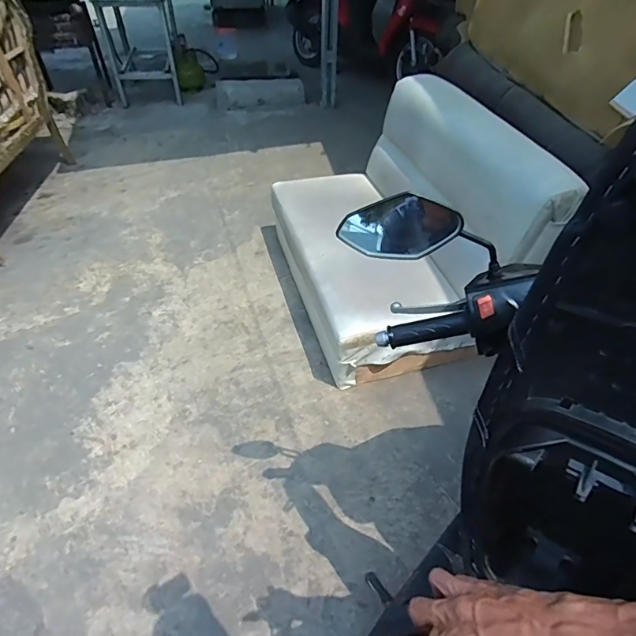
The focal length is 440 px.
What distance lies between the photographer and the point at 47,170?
2457 millimetres

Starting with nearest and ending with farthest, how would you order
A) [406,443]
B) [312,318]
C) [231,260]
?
[406,443] → [312,318] → [231,260]

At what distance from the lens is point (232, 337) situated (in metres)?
1.712

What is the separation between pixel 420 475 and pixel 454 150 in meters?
1.025

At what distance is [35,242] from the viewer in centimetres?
212.9

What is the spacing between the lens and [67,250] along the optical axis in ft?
6.795

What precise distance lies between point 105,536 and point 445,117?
5.475ft

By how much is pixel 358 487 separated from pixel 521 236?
87.0 centimetres

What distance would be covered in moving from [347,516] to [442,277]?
82.7 centimetres

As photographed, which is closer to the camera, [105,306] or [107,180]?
[105,306]

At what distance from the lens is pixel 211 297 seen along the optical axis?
1853mm

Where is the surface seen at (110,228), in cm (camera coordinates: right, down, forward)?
(-101.7, -44.0, 217.4)

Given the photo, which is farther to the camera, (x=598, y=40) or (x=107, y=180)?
(x=107, y=180)

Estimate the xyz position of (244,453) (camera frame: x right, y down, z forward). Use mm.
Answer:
(-230, 422, 1379)

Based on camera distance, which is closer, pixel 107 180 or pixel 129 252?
pixel 129 252

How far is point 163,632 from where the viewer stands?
1.064 m

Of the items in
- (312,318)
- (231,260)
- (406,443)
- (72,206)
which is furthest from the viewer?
(72,206)

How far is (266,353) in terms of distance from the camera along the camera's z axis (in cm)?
166.2

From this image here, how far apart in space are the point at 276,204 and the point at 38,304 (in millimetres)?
1076

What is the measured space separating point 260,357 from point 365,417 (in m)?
0.449

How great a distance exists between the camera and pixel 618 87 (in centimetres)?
128.3

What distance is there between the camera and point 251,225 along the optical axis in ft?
7.131

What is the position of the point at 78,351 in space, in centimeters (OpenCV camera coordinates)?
(-90.5, 12.7, 167.3)
